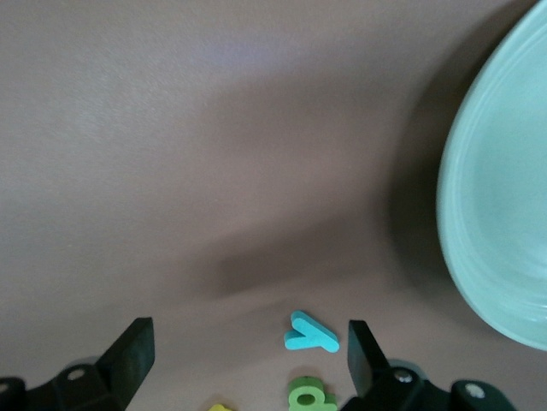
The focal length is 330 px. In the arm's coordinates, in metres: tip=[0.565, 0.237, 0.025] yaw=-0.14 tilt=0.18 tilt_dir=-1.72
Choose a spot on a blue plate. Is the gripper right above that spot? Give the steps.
Blue plate: at (492, 179)
Where the gripper would land: (256, 293)
Error right in the image ≈ 0.123 m
Error up in the image ≈ 0.068 m
Image right, in the arm's axes = (cos(yaw), sin(yaw)) = (cos(-0.14), sin(-0.14)) = (0.990, -0.140)
Image up, in the arm's axes = (-sin(yaw), cos(yaw)) = (0.140, 0.990)
Move = error right * image right + error up * image up = 0.123 * (0.990, -0.140) + 0.068 * (0.140, 0.990) = (0.131, 0.050) m
Goal = tip + move = (0.565, 0.237) + (0.131, 0.050) = (0.696, 0.287) m
Length of the move = sqrt(0.131^2 + 0.050^2) = 0.140 m
Lined up (within 0.02 m)? 0.140 >= 0.02, so no
